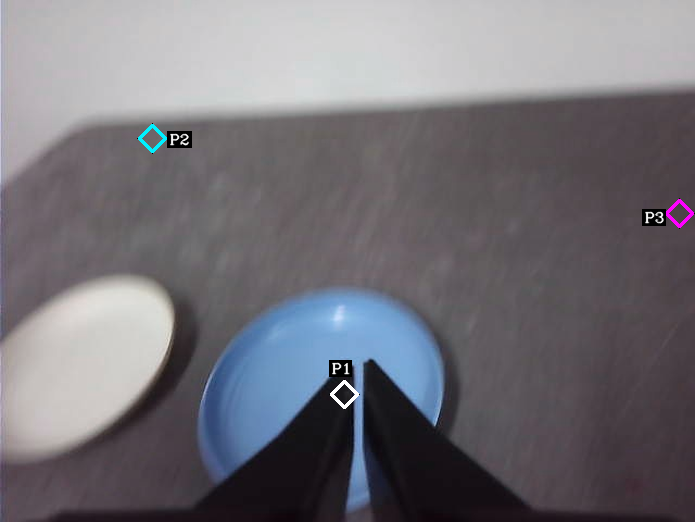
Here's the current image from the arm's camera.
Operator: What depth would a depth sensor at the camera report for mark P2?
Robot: about 0.824m
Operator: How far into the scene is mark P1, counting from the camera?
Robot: about 0.102m
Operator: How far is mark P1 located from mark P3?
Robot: about 0.493m
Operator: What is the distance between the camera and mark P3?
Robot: about 0.475m
